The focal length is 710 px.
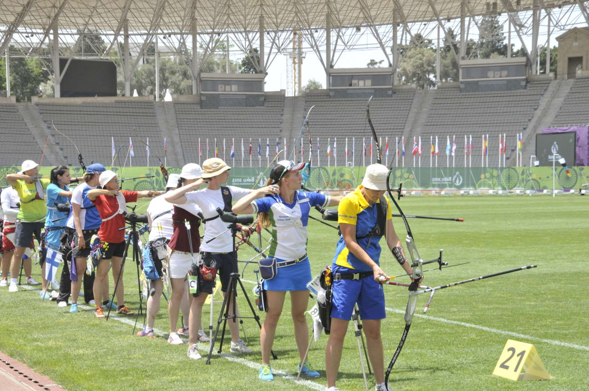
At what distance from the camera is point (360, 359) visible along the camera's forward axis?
6.25m

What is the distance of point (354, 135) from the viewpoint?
68.1 metres

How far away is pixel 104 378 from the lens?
6.81 m

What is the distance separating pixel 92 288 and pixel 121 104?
63.5 meters

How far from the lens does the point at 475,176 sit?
168 feet

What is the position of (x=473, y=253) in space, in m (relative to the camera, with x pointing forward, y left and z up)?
(16.88, -4.24, -1.37)

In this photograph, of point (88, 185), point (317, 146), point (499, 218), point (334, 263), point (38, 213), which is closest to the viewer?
point (334, 263)

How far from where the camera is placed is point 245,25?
71.1m

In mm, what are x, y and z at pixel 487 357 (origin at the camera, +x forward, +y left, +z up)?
(7375, -1995, -1677)

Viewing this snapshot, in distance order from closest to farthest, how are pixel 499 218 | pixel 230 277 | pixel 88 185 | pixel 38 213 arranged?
1. pixel 230 277
2. pixel 88 185
3. pixel 38 213
4. pixel 499 218

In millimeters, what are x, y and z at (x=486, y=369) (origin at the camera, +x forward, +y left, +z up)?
(6938, -1868, -1689)

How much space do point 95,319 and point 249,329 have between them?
92.2 inches

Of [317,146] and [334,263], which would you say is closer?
[334,263]

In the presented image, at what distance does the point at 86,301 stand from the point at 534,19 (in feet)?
213

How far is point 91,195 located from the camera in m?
9.76

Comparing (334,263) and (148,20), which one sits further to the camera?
(148,20)

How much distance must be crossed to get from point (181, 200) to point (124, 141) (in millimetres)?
61604

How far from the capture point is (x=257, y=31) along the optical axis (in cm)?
7262

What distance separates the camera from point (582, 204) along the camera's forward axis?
3494cm

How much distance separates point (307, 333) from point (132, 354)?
2.15m

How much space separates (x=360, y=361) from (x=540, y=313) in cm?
349

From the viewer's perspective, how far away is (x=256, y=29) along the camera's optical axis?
2923 inches
